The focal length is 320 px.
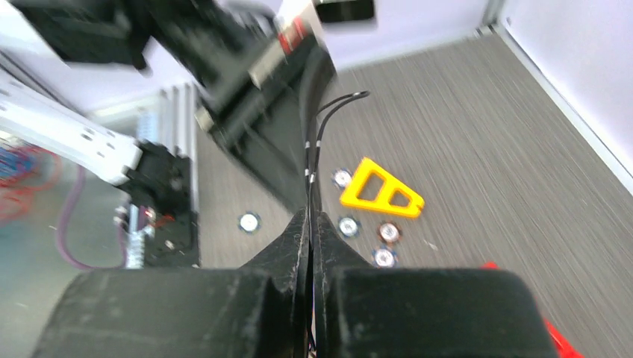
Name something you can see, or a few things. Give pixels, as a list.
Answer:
- black cable (322, 130)

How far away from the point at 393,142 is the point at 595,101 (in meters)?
0.357

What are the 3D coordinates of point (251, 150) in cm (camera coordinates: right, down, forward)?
(-4.7, -2.1, 22.9)

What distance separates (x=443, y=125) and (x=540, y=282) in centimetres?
30.6

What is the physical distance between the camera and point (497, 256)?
48.7cm

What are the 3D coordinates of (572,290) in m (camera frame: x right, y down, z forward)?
(0.360, 0.156, 0.452)

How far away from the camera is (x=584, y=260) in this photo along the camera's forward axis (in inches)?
18.44

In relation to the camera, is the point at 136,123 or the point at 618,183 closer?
the point at 618,183

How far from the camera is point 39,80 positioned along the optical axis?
673 millimetres

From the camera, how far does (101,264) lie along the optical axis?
22.05 inches

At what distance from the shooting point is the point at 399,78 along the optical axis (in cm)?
68.8

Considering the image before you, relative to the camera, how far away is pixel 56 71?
66.9cm

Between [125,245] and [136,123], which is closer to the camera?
[125,245]

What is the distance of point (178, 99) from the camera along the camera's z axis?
74.1cm

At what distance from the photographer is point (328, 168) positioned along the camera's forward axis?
60.1 cm

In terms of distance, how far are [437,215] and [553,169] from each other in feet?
0.716

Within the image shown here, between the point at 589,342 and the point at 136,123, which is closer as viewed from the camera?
the point at 589,342

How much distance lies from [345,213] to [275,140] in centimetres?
34.4
